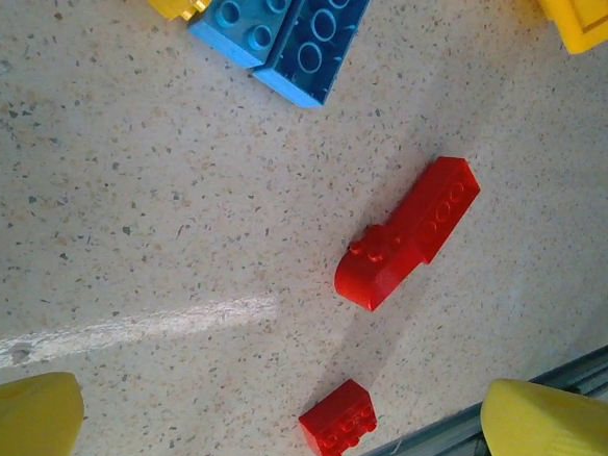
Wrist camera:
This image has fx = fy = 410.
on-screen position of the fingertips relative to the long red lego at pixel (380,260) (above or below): below
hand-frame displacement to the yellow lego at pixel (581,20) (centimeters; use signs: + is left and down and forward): -19, -9, 23
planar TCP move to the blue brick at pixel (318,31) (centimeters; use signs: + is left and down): -2, -8
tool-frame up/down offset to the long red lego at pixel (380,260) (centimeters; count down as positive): 4
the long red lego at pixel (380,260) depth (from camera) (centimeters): 23
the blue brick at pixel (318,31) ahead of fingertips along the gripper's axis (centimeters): 14
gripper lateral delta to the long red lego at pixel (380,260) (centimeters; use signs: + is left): -6
